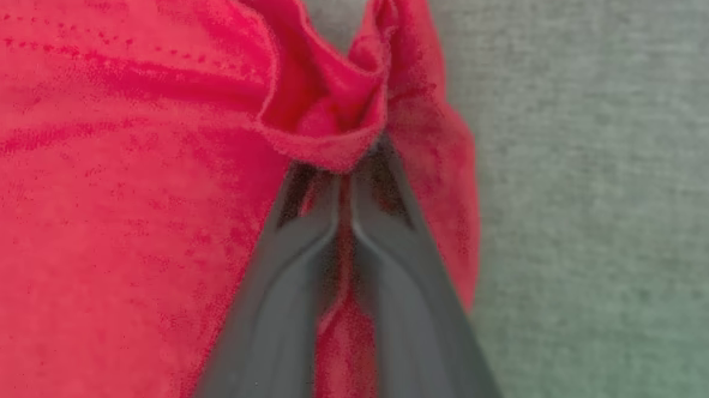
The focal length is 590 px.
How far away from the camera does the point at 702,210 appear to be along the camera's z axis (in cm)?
9.6

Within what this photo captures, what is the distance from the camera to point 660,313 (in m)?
0.097

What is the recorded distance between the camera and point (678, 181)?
9.5cm

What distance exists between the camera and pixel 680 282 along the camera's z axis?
9.7 cm

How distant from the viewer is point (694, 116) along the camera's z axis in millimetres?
94

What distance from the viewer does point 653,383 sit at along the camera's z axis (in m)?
0.098

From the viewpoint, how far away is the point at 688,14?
92 millimetres

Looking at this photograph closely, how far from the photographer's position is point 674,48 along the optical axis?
0.093 meters

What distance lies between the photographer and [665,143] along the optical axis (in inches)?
3.74
